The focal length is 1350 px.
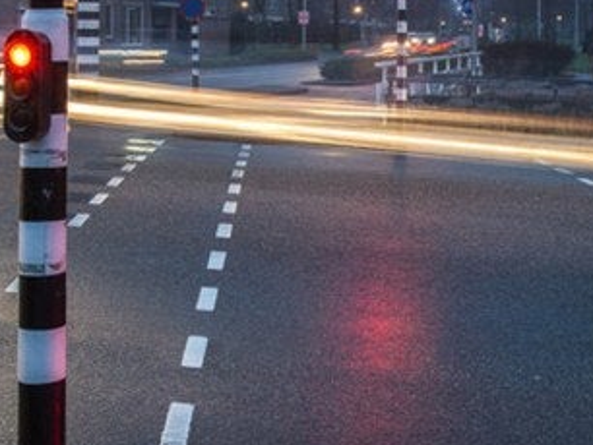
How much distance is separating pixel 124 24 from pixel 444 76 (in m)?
45.0

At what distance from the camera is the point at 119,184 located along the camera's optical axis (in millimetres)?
15413

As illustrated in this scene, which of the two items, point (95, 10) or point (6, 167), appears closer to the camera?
point (6, 167)

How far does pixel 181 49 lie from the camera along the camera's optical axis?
7983cm

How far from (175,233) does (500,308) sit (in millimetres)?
3832

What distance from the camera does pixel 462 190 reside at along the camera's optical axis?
51.4 feet

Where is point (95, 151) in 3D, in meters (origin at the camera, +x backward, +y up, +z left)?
(-19.38, 0.99, 2.82)

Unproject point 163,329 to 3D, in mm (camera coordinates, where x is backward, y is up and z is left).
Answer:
(-8427, -668, 819)

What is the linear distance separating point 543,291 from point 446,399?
3.07 meters

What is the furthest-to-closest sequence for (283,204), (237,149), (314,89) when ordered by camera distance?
(314,89) → (237,149) → (283,204)

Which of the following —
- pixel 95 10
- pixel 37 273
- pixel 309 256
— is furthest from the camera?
pixel 95 10

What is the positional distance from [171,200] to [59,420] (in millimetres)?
9764

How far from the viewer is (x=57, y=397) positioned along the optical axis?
447 centimetres

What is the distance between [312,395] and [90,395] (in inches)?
44.7

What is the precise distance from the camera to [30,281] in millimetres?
4447

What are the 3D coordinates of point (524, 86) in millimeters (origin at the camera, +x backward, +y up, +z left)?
(-33654, 3424, -5698)

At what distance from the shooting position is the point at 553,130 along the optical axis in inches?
1103

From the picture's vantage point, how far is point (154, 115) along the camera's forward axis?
26834 millimetres

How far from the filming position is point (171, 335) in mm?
8264

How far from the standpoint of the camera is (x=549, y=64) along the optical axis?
155ft

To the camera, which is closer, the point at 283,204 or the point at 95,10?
the point at 283,204

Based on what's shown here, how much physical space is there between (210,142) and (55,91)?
57.3ft

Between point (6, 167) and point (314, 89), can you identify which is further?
point (314, 89)
